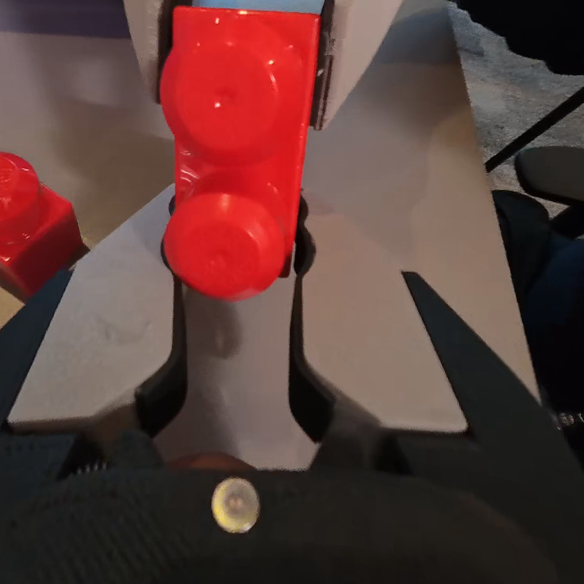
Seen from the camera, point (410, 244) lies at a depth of 0.230 m.
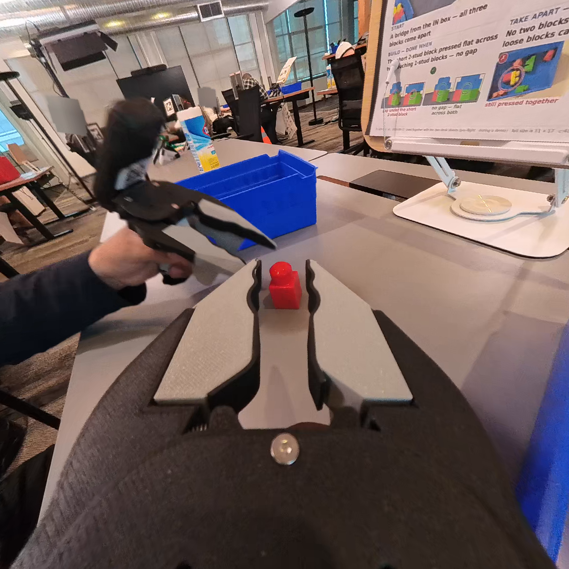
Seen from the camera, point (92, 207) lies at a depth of 4.179 m.
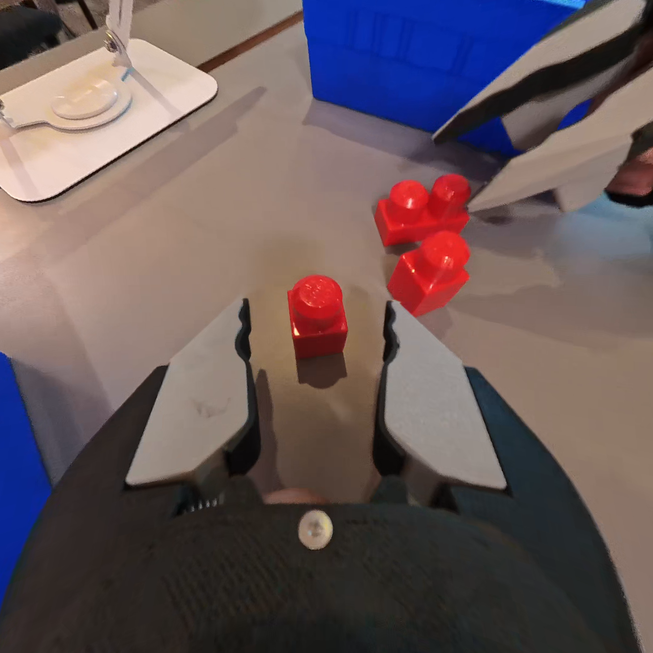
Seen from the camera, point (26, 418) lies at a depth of 0.168 m.
